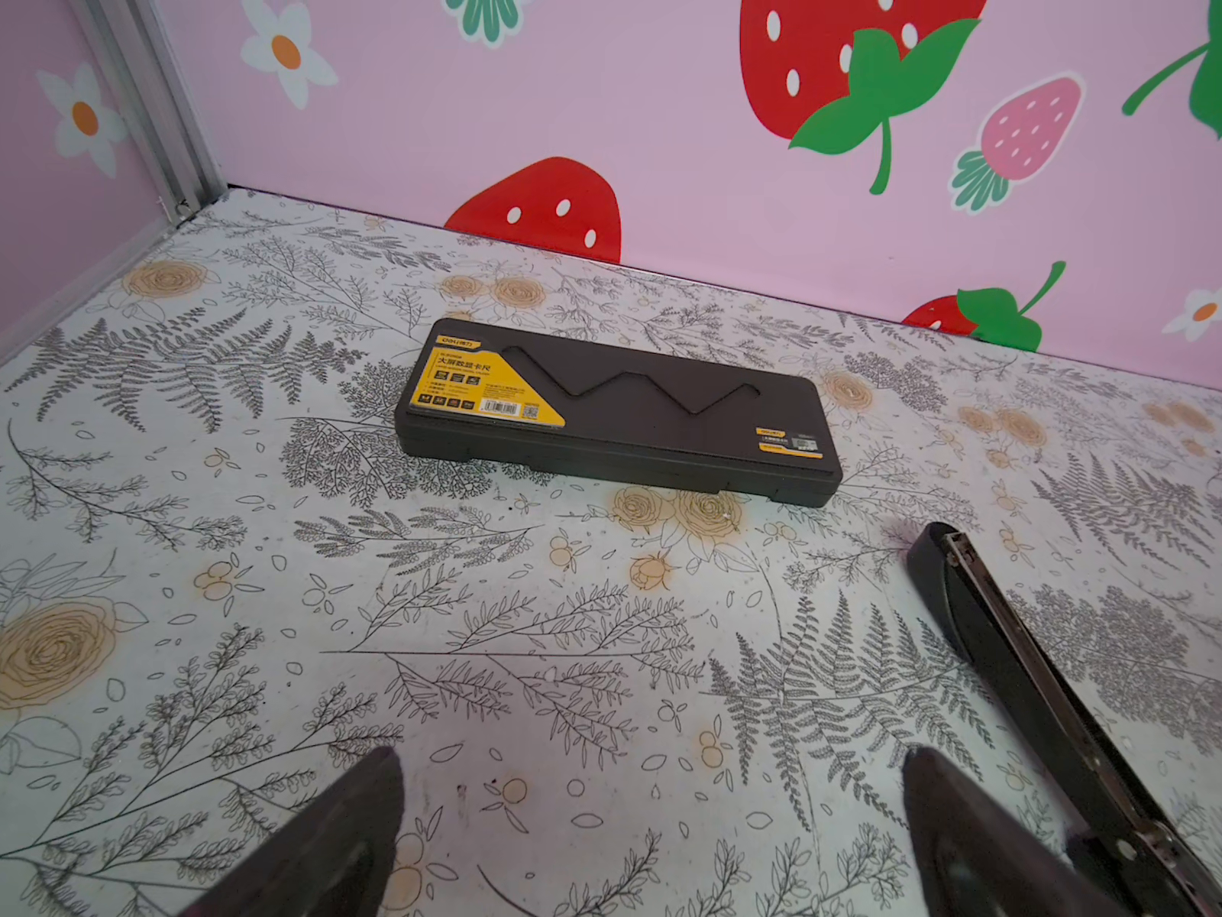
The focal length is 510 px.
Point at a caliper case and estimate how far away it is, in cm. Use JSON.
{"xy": [621, 412], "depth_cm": 29.4}
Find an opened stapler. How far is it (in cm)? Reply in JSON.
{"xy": [1040, 690], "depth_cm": 23.0}
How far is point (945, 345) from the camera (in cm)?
46.7
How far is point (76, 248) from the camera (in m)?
0.354
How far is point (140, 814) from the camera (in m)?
0.167
